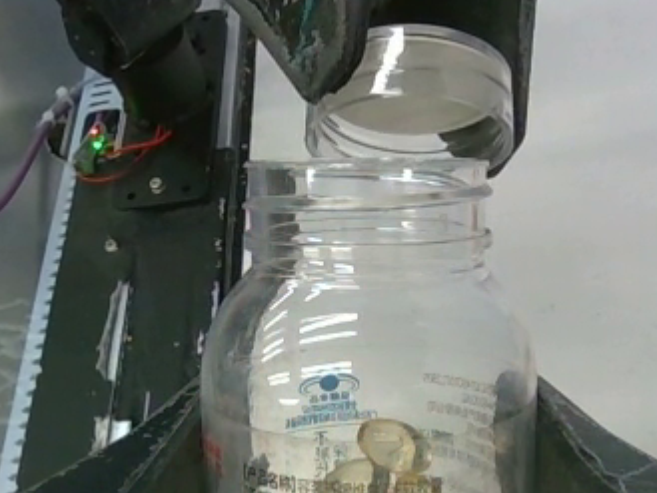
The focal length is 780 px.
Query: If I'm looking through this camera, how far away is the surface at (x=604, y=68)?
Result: Its depth is about 54.3 centimeters.
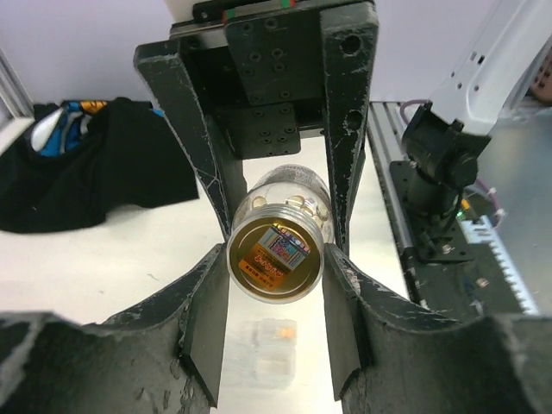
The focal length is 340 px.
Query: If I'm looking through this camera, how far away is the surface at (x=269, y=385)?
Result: Its depth is about 32.3 centimeters.
